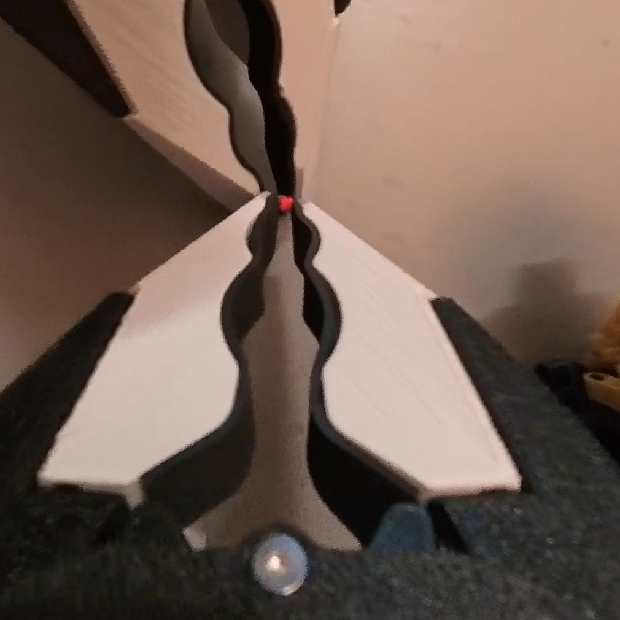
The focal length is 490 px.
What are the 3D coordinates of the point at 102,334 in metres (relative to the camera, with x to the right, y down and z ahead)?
(-0.037, 0.004, 0.086)

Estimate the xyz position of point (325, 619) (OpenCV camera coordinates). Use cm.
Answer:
(0.1, 2.9, 5.2)

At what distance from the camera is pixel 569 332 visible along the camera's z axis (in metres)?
0.203

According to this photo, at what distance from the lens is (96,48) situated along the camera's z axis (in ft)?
0.325

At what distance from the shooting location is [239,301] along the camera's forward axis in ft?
0.325

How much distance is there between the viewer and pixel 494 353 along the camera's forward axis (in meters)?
0.086

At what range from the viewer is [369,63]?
0.579 ft

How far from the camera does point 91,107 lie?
0.541 feet

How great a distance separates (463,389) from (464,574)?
0.097ft

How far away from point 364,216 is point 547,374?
8.4 cm

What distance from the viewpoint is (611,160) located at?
195 millimetres

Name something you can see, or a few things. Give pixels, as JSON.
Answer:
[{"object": "tiny red pin", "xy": [283, 204]}]

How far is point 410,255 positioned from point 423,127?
0.049 metres

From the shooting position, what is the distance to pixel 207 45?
16.7 cm
